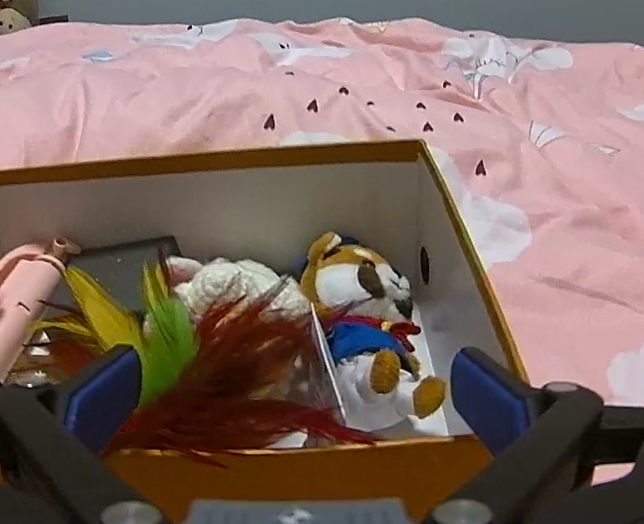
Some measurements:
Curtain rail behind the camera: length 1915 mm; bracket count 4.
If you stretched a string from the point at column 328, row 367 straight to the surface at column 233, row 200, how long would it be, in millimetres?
Straight line: 128 mm.

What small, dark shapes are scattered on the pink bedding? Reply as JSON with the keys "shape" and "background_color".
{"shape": "heart", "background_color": "pink"}

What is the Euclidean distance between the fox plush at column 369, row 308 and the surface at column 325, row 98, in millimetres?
252 mm or so.

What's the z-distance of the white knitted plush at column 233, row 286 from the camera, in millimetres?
It's 285 mm away.

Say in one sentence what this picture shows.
A gripper is positioned over an open box on a bed, with a plush toy, colorful feathers and other items inside the box.

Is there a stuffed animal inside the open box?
Yes, there is a stuffed animal inside the box.

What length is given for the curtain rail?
The curtain rail's length is given as 1915 mm.

